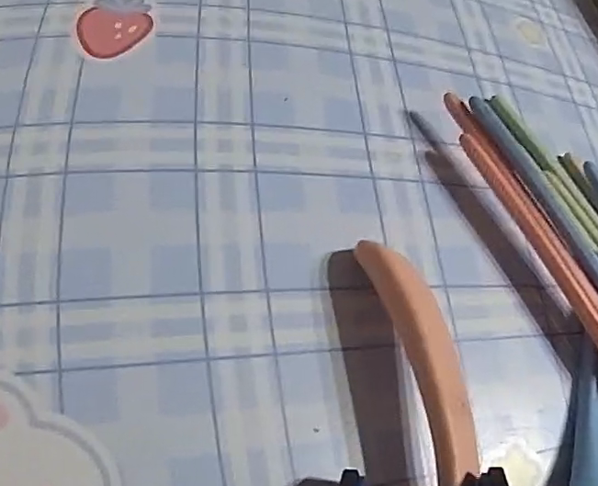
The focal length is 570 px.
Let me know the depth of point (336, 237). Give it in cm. 15.1
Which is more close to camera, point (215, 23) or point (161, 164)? point (161, 164)
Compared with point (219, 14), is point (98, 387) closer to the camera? Yes
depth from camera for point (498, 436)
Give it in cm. 13.8
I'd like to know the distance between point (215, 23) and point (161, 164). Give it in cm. 5.8
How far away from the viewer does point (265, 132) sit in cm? 16.0
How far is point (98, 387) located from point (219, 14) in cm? 12.1
